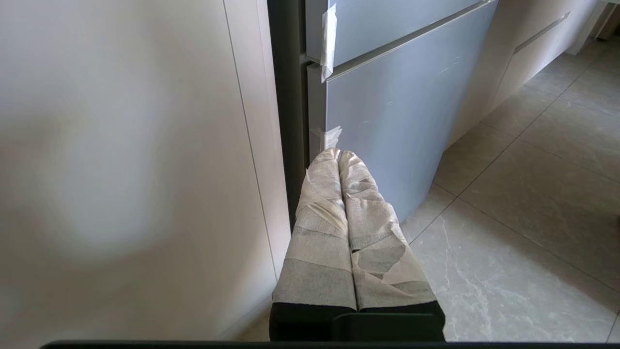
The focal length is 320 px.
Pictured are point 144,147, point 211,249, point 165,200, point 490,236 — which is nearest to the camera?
point 144,147

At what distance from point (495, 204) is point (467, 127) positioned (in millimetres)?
377

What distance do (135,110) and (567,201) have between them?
162.4 cm

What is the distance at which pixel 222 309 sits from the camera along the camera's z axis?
0.801 meters

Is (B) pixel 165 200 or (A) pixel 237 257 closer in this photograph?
(B) pixel 165 200

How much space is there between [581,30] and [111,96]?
3.028 m

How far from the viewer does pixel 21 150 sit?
13.22 inches

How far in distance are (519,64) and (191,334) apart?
5.844 feet

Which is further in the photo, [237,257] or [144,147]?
[237,257]

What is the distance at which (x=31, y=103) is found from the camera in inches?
12.59

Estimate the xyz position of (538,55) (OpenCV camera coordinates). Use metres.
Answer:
(1.273, -0.663, 1.739)

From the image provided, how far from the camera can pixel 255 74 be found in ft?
1.595

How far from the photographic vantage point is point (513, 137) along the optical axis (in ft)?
5.347

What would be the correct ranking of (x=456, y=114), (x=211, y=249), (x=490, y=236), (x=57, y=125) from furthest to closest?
(x=490, y=236), (x=456, y=114), (x=211, y=249), (x=57, y=125)

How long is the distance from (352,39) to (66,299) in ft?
1.903

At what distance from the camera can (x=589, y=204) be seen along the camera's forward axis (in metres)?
1.318

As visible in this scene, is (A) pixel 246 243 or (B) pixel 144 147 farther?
(A) pixel 246 243

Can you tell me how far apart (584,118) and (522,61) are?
1.859 feet

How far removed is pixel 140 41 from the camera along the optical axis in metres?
0.354

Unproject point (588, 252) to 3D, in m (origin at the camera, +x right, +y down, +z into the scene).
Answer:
(1.032, 0.282, 1.158)

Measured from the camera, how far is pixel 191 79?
419 mm

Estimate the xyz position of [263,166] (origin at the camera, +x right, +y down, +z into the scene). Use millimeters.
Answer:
(-85, -18, 615)

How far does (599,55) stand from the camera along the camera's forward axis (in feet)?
7.396
